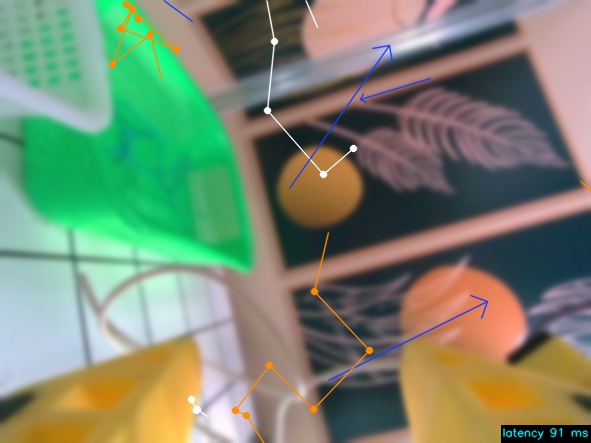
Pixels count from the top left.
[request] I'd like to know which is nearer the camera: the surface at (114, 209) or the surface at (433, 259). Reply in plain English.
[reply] The surface at (114, 209) is closest.
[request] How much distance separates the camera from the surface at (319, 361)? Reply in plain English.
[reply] About 73.4cm.
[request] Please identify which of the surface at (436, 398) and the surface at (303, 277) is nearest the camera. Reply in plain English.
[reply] It looks like the surface at (436, 398) is nearer.
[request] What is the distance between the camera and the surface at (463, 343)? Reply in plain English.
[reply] It's 69.6cm away.
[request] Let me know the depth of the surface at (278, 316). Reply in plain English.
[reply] Approximately 75.8cm.
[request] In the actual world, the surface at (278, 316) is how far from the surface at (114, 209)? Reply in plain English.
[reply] It's about 54.3cm.
